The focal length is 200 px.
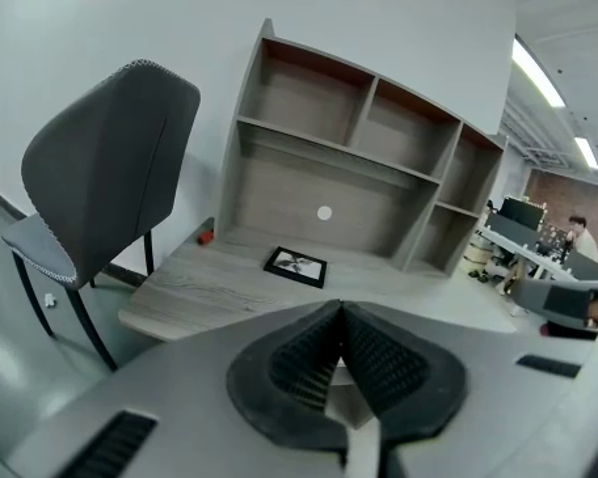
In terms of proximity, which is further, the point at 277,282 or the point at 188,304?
the point at 277,282

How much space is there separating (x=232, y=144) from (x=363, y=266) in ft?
1.750

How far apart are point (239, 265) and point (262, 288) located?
9.5 centimetres

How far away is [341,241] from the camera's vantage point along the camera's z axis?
72.4 cm

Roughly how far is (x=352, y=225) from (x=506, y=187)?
528.2cm

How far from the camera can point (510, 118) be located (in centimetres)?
181.6

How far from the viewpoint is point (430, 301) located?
0.513 metres

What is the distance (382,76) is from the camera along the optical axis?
1.187ft

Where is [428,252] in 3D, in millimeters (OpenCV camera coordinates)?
(553, 74, 751)

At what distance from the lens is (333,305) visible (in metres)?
0.111

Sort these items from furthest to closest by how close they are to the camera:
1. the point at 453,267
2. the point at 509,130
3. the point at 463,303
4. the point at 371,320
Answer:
the point at 509,130, the point at 453,267, the point at 463,303, the point at 371,320

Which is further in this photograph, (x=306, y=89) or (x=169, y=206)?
(x=169, y=206)

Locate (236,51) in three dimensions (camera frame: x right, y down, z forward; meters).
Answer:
(-0.217, -0.543, 0.436)

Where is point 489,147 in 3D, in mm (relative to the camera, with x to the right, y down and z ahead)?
(702, -322, 472)

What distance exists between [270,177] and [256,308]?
0.398 metres

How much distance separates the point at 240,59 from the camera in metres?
0.448

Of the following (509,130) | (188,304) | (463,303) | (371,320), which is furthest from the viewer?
(509,130)

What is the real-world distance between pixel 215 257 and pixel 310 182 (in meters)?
0.357

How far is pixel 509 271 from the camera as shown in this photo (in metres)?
1.881

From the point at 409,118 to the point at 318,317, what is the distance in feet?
2.306

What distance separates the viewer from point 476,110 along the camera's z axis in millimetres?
476

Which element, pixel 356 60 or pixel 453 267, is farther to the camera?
pixel 453 267

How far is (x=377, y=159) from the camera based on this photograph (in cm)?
46.4
